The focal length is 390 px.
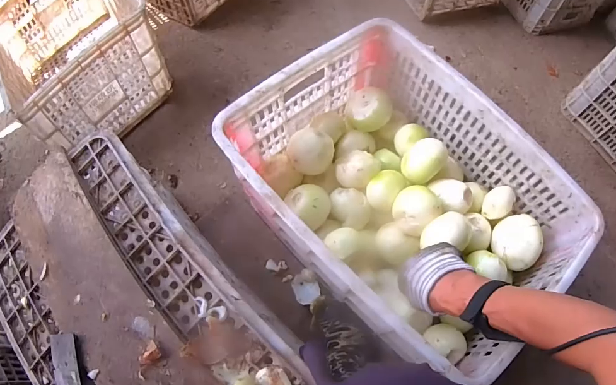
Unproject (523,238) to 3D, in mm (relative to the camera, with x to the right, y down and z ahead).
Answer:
(341, 73, 549)

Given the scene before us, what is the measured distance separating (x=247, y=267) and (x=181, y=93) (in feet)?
1.527

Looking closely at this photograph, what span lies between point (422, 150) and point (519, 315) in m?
0.337

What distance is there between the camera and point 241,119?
0.580 m

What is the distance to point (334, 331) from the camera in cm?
64.5

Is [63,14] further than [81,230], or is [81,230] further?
[63,14]

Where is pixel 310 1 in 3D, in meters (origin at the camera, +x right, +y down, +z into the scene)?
(-0.013, -0.543, 1.021)

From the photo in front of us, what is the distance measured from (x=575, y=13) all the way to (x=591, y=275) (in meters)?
0.808

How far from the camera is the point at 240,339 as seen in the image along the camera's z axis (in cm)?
43.5

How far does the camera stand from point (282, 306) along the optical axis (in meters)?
0.701

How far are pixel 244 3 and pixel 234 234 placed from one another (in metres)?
0.668

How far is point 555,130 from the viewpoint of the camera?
2.765 feet

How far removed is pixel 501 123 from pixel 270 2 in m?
0.781

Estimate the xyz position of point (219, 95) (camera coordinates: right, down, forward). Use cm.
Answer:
(-22.1, -23.4, 90.9)

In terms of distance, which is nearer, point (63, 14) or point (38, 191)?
point (38, 191)

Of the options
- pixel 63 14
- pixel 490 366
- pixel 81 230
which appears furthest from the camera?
pixel 63 14

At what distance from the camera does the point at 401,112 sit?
71.3 centimetres

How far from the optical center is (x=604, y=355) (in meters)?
0.227

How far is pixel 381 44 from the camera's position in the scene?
2.132 ft

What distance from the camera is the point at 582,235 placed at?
1.610 ft

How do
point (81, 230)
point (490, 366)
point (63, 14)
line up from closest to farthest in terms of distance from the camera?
point (490, 366) < point (81, 230) < point (63, 14)

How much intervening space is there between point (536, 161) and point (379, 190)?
260 mm

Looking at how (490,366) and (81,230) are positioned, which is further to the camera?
(81,230)
